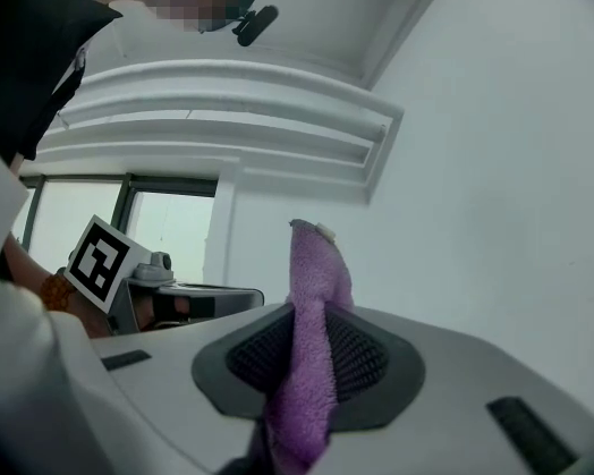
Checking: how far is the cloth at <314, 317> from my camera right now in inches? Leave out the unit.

4.1

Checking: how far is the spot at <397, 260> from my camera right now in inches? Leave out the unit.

33.5

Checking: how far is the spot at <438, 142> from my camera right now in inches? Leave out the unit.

21.4

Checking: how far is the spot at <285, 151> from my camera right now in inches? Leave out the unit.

42.2

